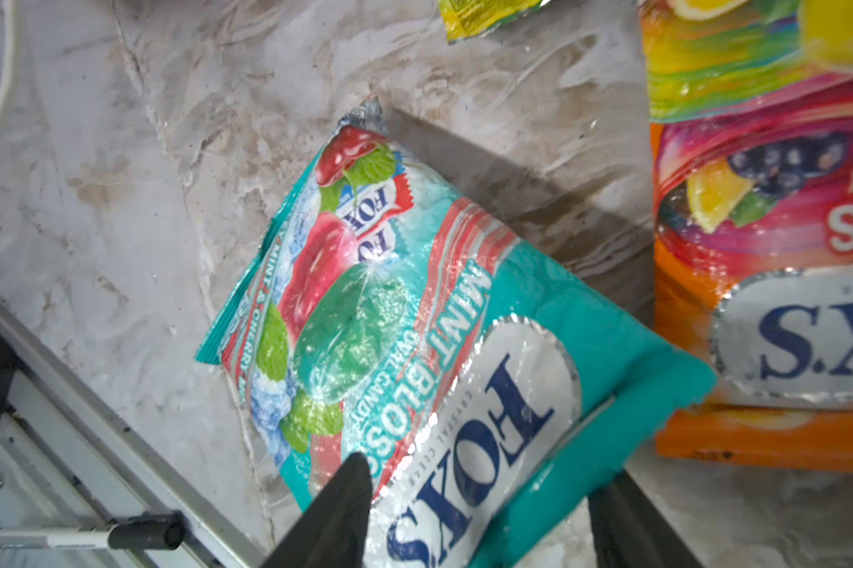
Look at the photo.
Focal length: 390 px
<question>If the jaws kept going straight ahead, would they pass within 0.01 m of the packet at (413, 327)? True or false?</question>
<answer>false</answer>
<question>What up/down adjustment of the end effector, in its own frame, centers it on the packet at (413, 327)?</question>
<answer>0.021 m up</answer>
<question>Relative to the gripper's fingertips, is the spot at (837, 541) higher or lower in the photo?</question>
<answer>lower</answer>
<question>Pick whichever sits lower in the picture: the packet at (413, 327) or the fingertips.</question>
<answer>the fingertips</answer>
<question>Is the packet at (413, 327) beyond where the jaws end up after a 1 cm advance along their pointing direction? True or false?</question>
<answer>true</answer>
